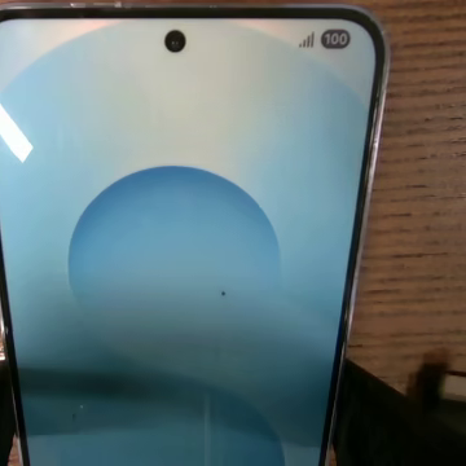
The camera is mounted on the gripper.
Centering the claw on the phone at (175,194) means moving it 1 mm right and 45 mm up.
